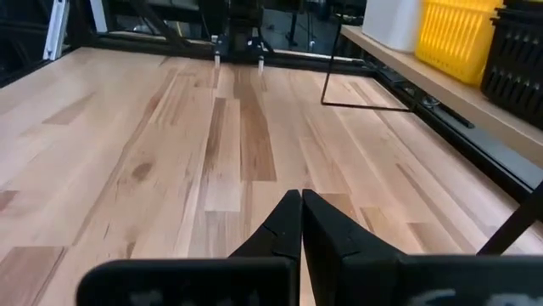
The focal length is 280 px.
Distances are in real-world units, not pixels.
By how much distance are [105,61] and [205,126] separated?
1.115ft

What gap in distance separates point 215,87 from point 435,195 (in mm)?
422

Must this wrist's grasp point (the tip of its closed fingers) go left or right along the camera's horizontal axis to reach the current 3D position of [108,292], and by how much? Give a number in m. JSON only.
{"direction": "left", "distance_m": 0.033}

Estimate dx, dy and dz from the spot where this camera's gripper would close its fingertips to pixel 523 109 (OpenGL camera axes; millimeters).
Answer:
(158, 50, -79)

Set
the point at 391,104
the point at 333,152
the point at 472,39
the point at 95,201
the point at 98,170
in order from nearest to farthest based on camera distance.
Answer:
the point at 472,39 < the point at 95,201 < the point at 98,170 < the point at 333,152 < the point at 391,104

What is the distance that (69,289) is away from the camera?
19.6 centimetres

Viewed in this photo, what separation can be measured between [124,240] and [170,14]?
1000 millimetres

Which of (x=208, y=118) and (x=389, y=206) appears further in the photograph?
(x=208, y=118)

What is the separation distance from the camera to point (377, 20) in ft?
1.225

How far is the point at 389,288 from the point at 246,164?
31.6 centimetres

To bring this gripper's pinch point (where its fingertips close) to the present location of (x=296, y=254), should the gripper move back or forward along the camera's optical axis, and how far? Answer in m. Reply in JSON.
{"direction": "back", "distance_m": 0.049}

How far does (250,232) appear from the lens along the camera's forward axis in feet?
0.864

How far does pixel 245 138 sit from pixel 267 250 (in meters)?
0.350

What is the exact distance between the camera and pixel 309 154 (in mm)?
393

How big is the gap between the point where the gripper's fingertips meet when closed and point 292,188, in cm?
21.9

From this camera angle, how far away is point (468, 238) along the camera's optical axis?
0.300 meters

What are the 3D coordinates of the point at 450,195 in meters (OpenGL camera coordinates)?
(0.226, -0.054, -0.361)

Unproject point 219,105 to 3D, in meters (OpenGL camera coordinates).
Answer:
(-0.103, 0.086, -0.482)

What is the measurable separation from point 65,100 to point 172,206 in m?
0.293

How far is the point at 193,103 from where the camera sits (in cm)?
47.3

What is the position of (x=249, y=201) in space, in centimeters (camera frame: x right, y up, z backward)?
(-3.1, -4.9, -29.8)

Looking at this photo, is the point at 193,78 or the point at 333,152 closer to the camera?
the point at 333,152

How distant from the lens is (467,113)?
21.0cm

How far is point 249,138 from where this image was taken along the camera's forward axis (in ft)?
1.329

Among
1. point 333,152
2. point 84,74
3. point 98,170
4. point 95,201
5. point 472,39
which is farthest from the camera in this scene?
point 84,74

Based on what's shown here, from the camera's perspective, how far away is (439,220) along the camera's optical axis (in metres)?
0.318

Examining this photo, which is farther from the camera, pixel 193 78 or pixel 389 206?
pixel 193 78
